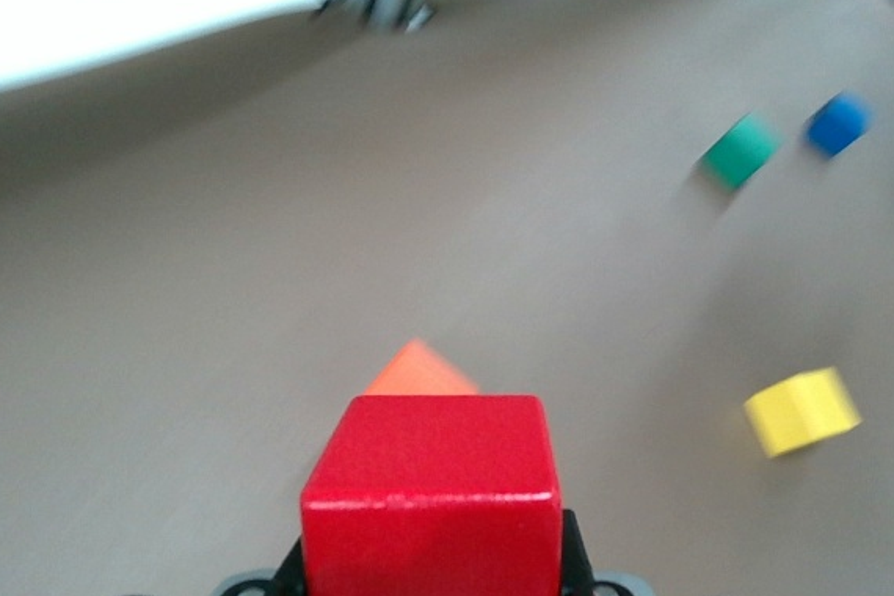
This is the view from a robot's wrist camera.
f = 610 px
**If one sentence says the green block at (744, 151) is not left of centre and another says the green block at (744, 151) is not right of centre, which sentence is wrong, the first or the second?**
the second

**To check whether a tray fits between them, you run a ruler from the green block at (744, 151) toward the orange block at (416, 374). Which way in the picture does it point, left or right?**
left

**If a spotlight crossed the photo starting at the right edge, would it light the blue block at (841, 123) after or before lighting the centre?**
before

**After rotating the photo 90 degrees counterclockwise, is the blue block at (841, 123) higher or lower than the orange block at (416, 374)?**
higher

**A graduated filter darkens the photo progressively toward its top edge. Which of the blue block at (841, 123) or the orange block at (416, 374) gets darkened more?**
the blue block

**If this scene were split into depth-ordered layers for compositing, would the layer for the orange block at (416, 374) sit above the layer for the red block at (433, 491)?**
no

